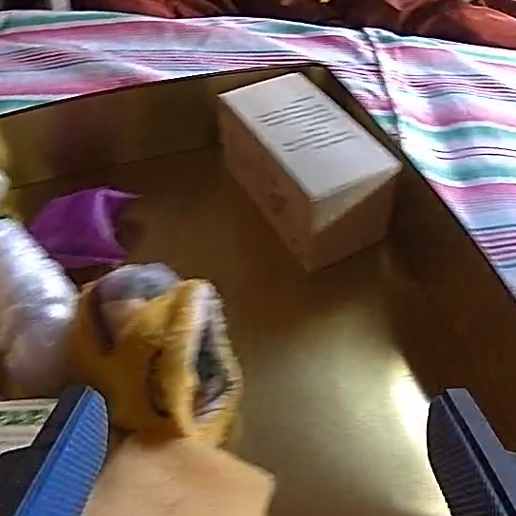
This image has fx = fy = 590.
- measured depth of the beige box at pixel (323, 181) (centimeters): 26.3
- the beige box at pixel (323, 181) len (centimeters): 10.7
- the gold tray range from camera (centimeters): 26.3
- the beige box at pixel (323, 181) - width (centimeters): 6.8
